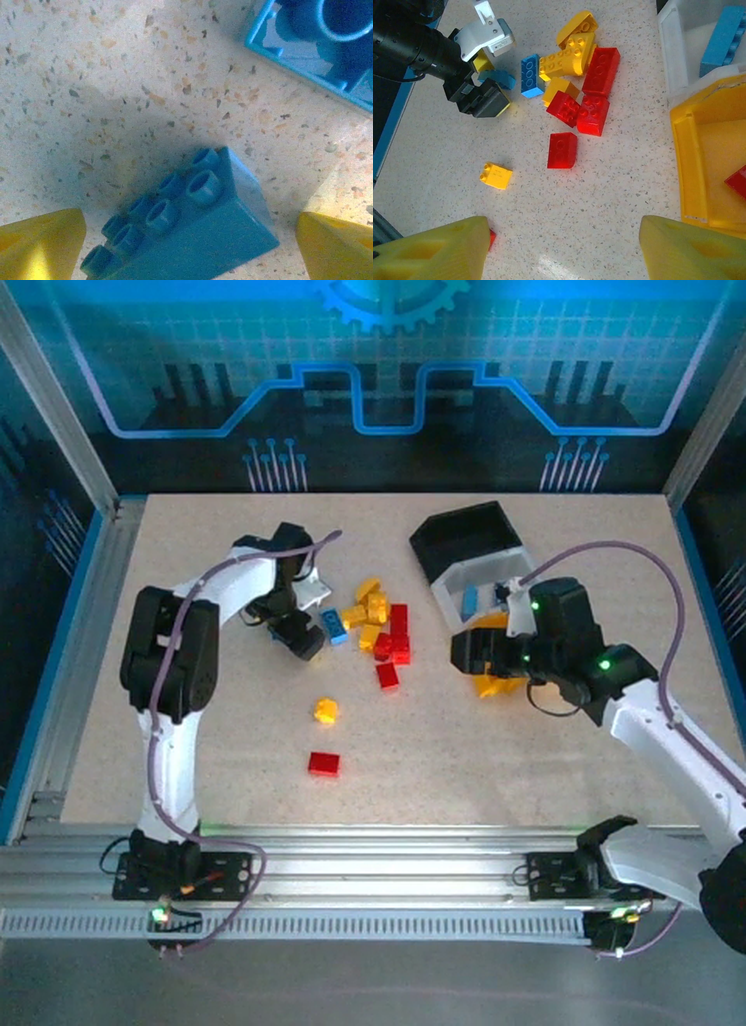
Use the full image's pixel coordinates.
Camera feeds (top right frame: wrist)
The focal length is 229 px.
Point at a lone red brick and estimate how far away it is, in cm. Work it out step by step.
Pixel: (562, 150)
Edges: (561, 168), (564, 132)
Apparent span = √((564 - 561)² + (168 - 132)²) = 36 px
True span ≈ 4.9 cm
Distance from the camera = focal length × true span / apparent span = 229 × 4.9 / 36 = 31.2 cm
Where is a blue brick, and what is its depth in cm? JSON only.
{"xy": [722, 41], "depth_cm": 22.1}
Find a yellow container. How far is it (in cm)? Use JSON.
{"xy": [699, 169], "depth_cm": 19.7}
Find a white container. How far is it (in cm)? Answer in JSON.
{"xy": [670, 52], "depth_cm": 24.1}
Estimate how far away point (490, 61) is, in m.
0.458
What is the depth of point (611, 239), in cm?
26.0
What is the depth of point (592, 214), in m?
0.279
